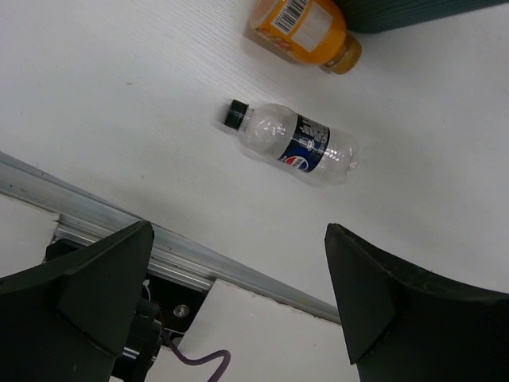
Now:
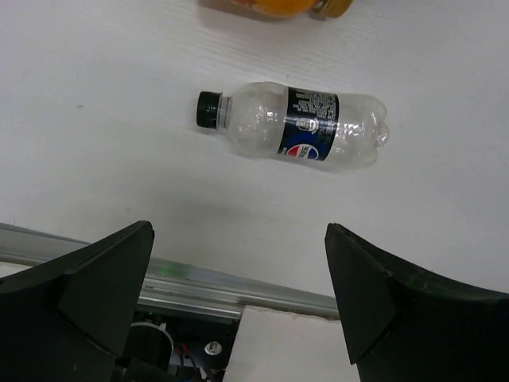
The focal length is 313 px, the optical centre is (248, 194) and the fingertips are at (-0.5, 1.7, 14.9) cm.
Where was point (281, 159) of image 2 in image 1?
[275, 165]
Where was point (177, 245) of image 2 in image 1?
[173, 216]
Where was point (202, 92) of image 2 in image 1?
[234, 100]
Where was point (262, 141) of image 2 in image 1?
[270, 147]
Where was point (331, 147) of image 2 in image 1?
[317, 164]
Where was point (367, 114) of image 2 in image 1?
[347, 146]
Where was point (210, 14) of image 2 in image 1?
[251, 45]
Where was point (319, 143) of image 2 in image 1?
[311, 158]
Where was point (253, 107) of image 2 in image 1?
[271, 121]
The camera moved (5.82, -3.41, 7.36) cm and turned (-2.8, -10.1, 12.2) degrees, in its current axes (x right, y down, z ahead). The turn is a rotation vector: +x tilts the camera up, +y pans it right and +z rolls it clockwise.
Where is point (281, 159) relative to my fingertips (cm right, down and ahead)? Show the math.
Match in image 1: (275, 165)
Lens distortion: small
Corrected for the turn = (275, 165) rotated by (2.8, 10.1, -12.2) degrees = (323, 137)
Shift in x = 323 − 281 = 42 px
Pixels from centre = 323 − 248 = 75 px
Depth = (focal length × move right − pixels from centre × move ahead) / shift = (313 × 5.82 − 75 × 7.36) / 42 = (1821.66 − 552) / 42 = 1269.66 / 42 = 30.2 cm
Right of the camera = (x − centre x) × depth / focal length = (281 − 248) × 30.2 / 313 = 3.2 cm
Down from the camera = (y − centre y) × depth / focal length = (159 − 194) × 30.2 / 313 = -3.4 cm
From the fingertips = (right, down, depth) − fingertips = (3.2, -3.4, 30.2) − (-0.5, 1.7, 14.9) = (3.7, -5.1, 15.3) cm
Between the fingers? no
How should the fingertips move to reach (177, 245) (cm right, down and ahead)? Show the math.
Match in image 1: (173, 216)
Lens distortion: small
Corrected for the turn = (173, 216) rotated by (2.8, 10.1, -12.2) degrees = (234, 210)
Shift in x = 234 − 177 = 57 px
Pixels from centre = 234 − 248 = -14 px
Depth = (focal length × move right − pixels from centre × move ahead) / shift = (313 × 5.82 − (-14) × 7.36) / 57 = (1821.66 − (-103.04)) / 57 = 1924.7 / 57 = 33.8 cm
Right of the camera = (x − centre x) × depth / focal length = (177 − 248) × 33.8 / 313 = -7.7 cm
Down from the camera = (y − centre y) × depth / focal length = (245 − 194) × 33.8 / 313 = 5.5 cm
From the fingertips = (right, down, depth) − fingertips = (-7.7, 5.5, 33.8) − (-0.5, 1.7, 14.9) = (-7.2, 3.8, 18.9) cm
Between the fingers? no
